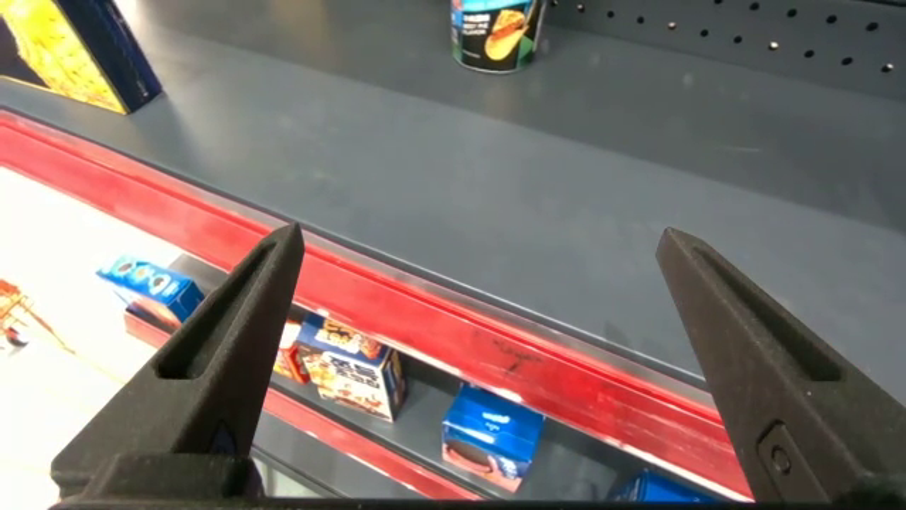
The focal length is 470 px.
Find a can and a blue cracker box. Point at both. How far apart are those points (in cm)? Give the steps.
Can: at (496, 23), depth ≈ 32.3 cm
Blue cracker box: at (491, 429), depth ≈ 48.0 cm
Difference in the image plane ≈ 34.4 cm
Depth difference = 48.0 − 32.3 = 15.7 cm
Distance = √(difference in the image plane² + depth difference²) = √(34.4² + 15.7²) = 37.8 cm
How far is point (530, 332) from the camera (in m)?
0.230
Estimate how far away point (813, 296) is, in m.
0.241
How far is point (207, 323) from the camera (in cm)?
8.6
